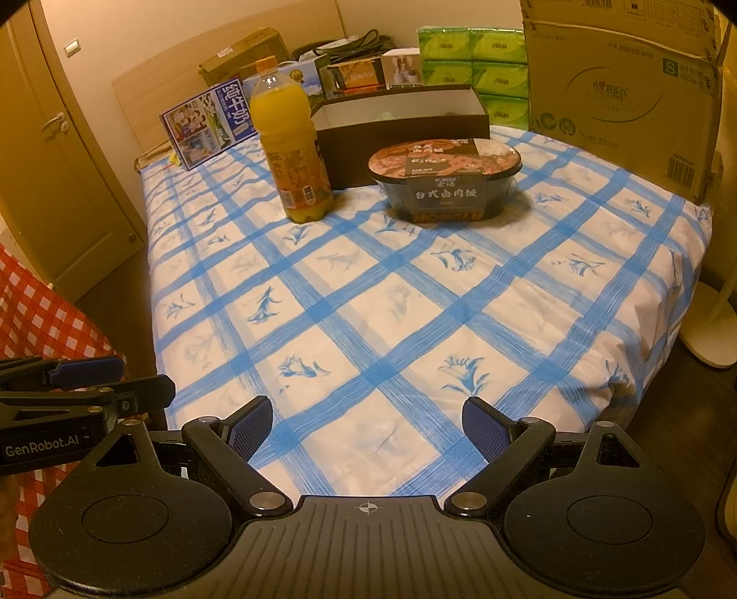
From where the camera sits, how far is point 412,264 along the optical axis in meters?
0.423

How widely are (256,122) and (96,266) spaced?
1.890 metres

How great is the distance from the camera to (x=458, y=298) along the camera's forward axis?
37.2 cm

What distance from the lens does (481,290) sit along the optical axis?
1.223 feet

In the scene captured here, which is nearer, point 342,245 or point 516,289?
point 516,289

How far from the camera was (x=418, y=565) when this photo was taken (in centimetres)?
4.2

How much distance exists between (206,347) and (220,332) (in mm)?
27

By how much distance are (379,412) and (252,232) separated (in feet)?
1.328

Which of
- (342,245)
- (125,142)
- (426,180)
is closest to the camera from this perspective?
(426,180)

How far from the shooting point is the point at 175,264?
0.556m

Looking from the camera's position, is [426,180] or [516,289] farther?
[426,180]

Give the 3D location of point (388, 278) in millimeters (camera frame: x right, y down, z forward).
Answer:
(26, -50, 417)

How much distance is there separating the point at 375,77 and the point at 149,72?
4.255 feet

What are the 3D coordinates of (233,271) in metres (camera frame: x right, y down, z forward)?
(-0.205, -0.073, 0.497)

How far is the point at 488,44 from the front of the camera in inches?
21.38

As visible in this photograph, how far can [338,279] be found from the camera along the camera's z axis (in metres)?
0.432

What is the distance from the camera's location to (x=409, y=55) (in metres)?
0.687

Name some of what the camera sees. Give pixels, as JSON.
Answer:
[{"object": "wooden door", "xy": [60, 151]}, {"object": "red-and-white checked cloth", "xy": [42, 318]}]
